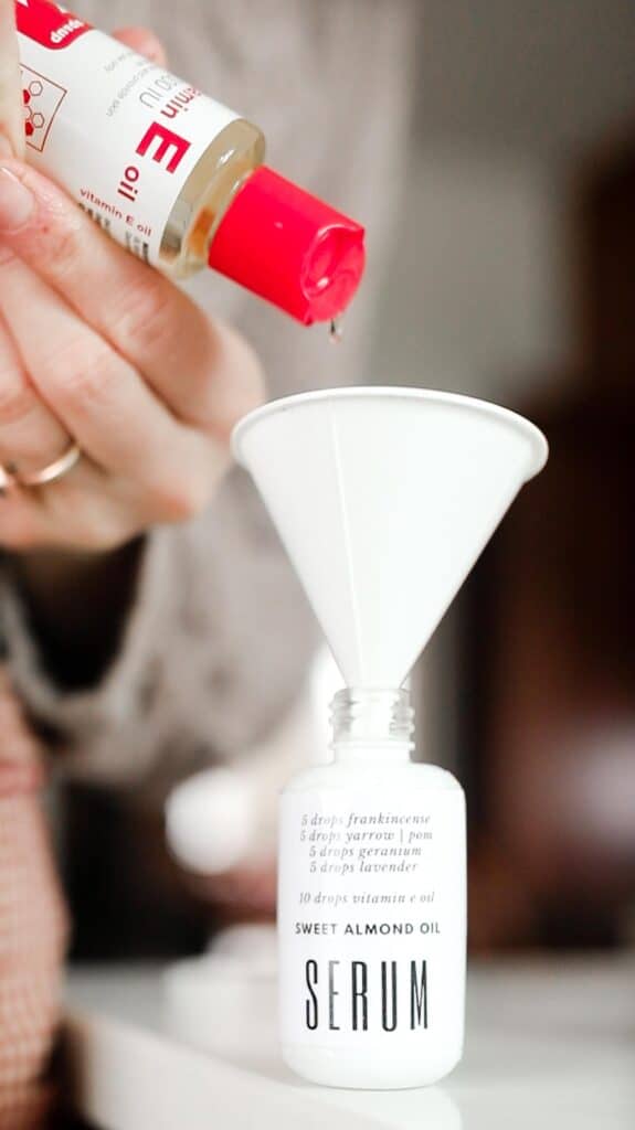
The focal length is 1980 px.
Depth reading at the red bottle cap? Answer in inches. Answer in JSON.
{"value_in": 16.5}
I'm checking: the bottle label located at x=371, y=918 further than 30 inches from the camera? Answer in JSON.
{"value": false}
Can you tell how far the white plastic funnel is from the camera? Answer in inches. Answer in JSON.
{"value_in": 15.5}
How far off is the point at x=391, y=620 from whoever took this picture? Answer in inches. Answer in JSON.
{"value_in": 15.8}
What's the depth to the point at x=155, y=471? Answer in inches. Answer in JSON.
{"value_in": 18.8}
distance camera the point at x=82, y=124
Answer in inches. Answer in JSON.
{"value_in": 16.3}
